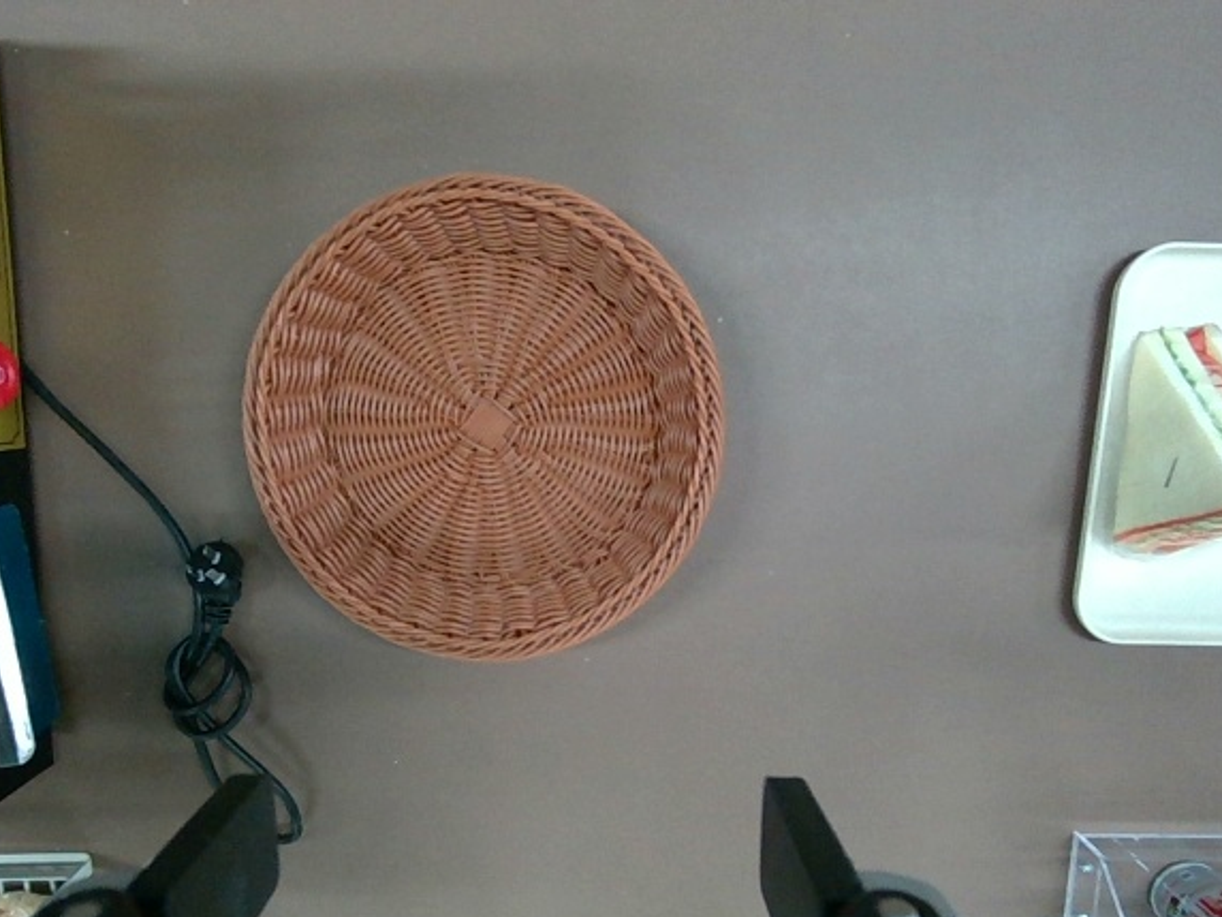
(1) Is the 6 in opening of the gripper too small for the round reddish-brown woven wicker basket at (483, 400)?
A) No B) Yes
Solution: B
(2) Is the plastic-wrapped triangular white-bread sandwich to the right of the round reddish-brown woven wicker basket at (483, 400) or to the left of it, in the image?
A) right B) left
Solution: A
